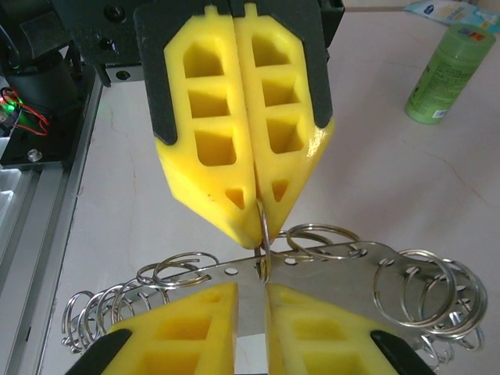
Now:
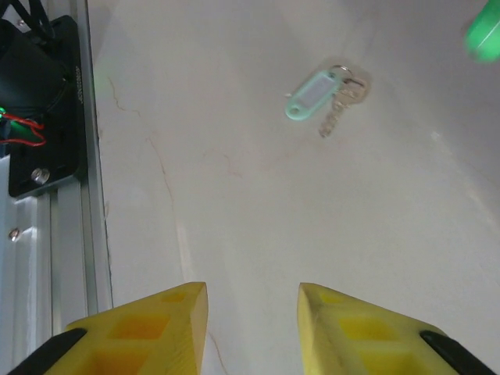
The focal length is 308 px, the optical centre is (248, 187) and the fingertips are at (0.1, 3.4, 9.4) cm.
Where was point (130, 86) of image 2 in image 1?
[125, 117]
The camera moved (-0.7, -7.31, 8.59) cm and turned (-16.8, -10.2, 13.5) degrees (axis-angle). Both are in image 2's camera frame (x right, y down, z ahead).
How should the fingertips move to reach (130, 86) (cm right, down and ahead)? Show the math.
Match in image 1: (125, 117)
Lens distortion: small
Corrected for the turn = (125, 117) rotated by (16.8, 10.2, -13.5) degrees = (152, 48)
Parallax in y = 48 − 86 = -38 px
Pixels from centre = 48 − 187 = -139 px
Depth = (focal length × move down − pixels from centre × move ahead) ÷ parallax = (308 × (-7.31) − (-139) × 8.59) ÷ (-38) = (-2251.48 − (-1194.01)) ÷ (-38) = -1057.47 ÷ (-38) = 27.8 cm
Right of the camera = (x − centre x) × depth ÷ focal length = (130 − 248) × 27.8 ÷ 308 = -10.7 cm
Down from the camera = (y − centre y) × depth ÷ focal length = (86 − 187) × 27.8 ÷ 308 = -9.1 cm
Offset = (right, down, depth) − fingertips = (-10.7, -9.1, 27.8) − (0.1, 3.4, 9.4) = (-10.8, -12.5, 18.4) cm
Between the fingers? no
